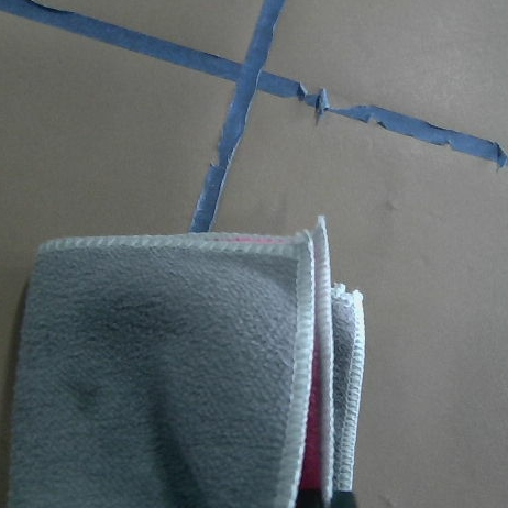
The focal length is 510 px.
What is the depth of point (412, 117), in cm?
25.1
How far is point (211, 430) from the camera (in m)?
0.165
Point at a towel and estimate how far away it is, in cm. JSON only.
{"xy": [167, 365], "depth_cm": 17.7}
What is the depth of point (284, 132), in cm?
24.2
